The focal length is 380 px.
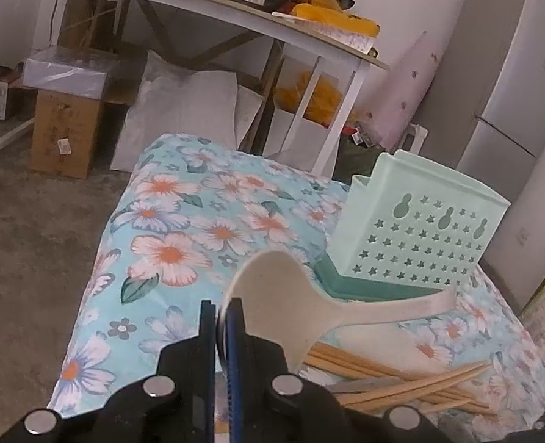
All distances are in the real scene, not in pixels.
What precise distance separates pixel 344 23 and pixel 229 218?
0.743 meters

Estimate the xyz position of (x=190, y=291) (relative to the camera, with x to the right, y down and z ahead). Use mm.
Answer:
(-56, 49, 255)

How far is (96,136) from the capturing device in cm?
116.8

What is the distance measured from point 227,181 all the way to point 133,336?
0.269 m

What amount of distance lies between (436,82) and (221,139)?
1.480m

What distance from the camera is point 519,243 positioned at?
1.988 m

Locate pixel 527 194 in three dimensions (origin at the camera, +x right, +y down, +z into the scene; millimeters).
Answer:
(1637, -165, 1983)

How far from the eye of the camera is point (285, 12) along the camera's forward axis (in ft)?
3.193

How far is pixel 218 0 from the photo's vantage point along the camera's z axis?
0.778 metres

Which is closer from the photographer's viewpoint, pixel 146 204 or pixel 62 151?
pixel 146 204

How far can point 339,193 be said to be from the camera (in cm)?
58.2

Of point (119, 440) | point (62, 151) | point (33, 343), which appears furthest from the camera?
point (62, 151)

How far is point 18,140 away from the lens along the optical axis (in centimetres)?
122.8

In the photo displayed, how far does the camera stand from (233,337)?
98 mm

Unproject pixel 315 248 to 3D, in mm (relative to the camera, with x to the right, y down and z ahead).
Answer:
(47, 29, 401)

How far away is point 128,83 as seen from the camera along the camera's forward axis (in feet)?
4.051

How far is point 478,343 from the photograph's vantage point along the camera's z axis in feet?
1.140

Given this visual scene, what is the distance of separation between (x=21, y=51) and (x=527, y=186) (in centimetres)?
317.6

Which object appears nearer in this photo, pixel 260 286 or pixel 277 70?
pixel 260 286

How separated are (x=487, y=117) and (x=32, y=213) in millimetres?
2054

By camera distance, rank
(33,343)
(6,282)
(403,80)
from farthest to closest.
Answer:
(403,80)
(6,282)
(33,343)

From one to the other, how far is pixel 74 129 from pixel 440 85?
202.0 centimetres

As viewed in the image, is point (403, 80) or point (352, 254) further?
point (403, 80)
